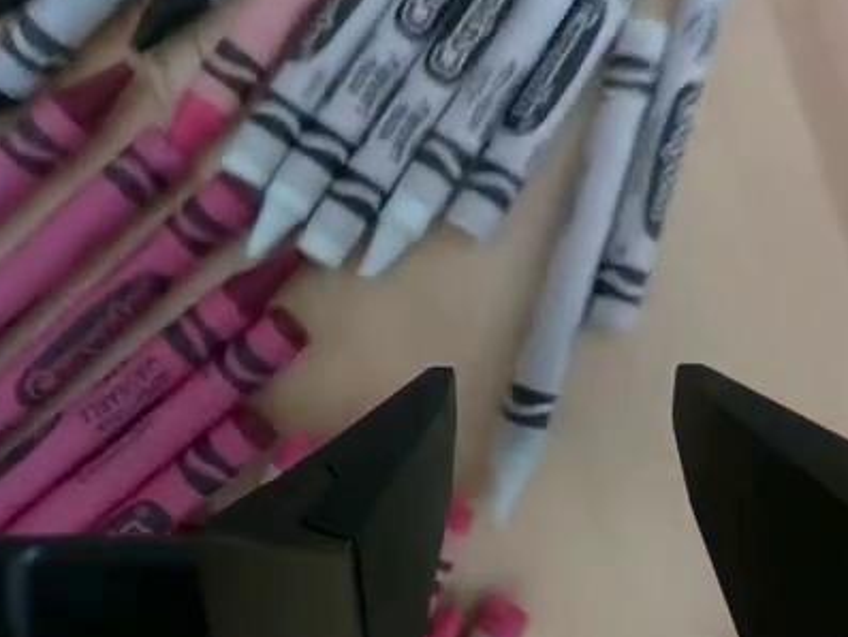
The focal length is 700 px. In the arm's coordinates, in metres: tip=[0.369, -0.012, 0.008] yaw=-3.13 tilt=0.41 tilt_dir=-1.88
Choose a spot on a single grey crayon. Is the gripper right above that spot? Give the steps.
Single grey crayon: at (564, 319)
Spot straight below the gripper: (552, 375)
Gap right in the image ≈ 0.002 m
Gap up in the image ≈ 0.011 m
Image right, in the arm's axes = (cos(yaw), sin(yaw)) = (cos(-3.13), sin(-3.13)) = (-1.000, -0.012)
Image up, in the arm's axes = (-sin(yaw), cos(yaw)) = (0.012, -1.000)
Move = gap right * image right + gap up * image up = 0.002 * (-1.000, -0.012) + 0.011 * (0.012, -1.000) = (-0.002, -0.011) m
New position = tip + move = (0.369, -0.012) + (-0.002, -0.011) = (0.367, -0.023) m
Length of the move = sqrt((-0.002)^2 + (-0.011)^2) = 0.011 m
Lined up (within 0.02 m)? 0.011 < 0.02, so yes
